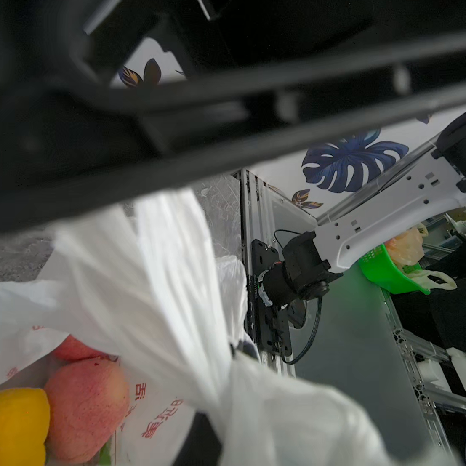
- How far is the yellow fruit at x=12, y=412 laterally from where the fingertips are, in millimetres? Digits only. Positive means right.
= -155
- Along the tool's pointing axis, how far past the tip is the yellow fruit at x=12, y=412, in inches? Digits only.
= 2.0
